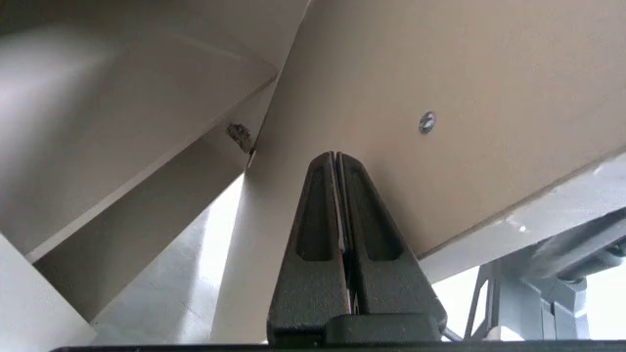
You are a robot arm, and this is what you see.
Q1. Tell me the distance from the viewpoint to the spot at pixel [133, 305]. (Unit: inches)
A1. 25.1 in

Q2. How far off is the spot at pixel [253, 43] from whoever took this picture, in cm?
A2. 50.6 cm

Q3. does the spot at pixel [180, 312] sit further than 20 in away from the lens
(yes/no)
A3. Yes

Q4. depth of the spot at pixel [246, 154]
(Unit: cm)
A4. 67.4 cm

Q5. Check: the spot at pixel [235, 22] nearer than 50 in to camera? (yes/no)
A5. Yes

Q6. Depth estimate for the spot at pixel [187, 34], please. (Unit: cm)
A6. 45.8 cm

